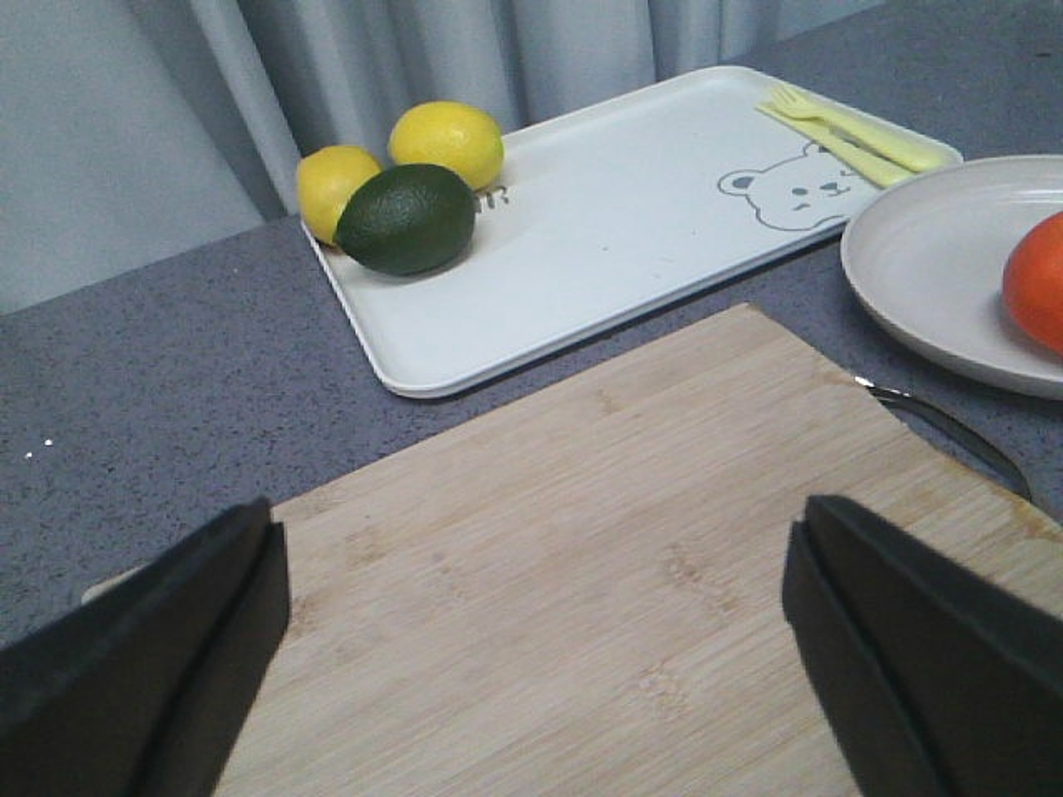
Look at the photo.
Q: In image pixel coordinates, with x growing rightward, does the dark green lime have a smaller x value than the orange at (1035, 264)?
Options: yes | no
A: yes
Q: To drag the orange at (1035, 264) away from the dark green lime, should I pull it leftward in the picture?
Options: yes | no
A: no
Q: Hit the off-white plate at (924, 253) sideways toward the farthest side edge of the frame. Which way is that, right or left?
Options: left | right
A: left
Q: Relative to the off-white plate at (924, 253), is the camera's pointing error a leftward one?
Options: yes | no
A: yes
